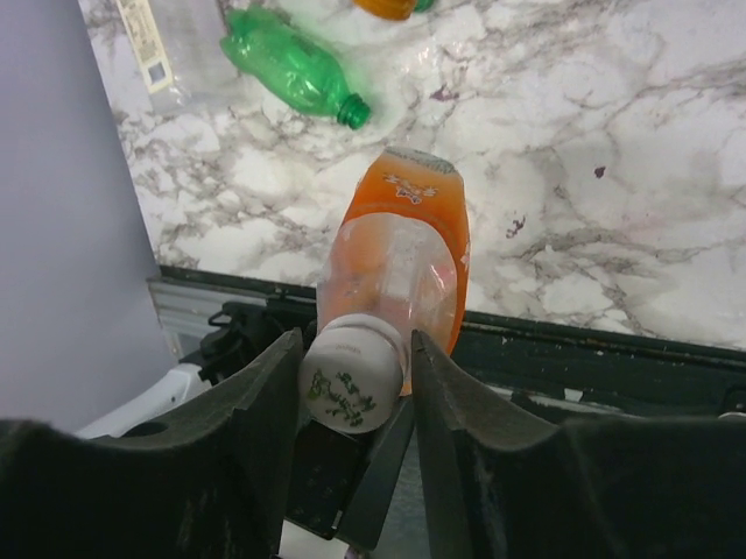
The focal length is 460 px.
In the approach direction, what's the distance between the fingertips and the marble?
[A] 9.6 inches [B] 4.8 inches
A
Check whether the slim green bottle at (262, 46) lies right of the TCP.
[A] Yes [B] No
B
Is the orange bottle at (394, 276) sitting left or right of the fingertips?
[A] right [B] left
A
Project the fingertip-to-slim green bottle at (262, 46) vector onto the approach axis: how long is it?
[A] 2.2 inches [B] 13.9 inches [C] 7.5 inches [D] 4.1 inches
B
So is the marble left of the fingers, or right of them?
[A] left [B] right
B
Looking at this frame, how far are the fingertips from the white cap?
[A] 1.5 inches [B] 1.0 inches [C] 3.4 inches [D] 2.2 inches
B
